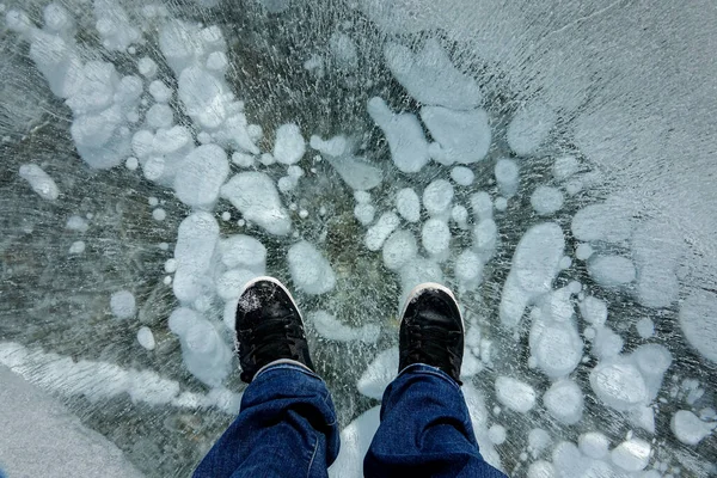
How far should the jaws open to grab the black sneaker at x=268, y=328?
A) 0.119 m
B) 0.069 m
A
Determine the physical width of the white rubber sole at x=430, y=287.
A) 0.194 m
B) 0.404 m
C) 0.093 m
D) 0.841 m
C
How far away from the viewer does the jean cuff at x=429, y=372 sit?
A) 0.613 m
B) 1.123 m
B
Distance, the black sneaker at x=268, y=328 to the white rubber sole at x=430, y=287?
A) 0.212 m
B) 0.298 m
B
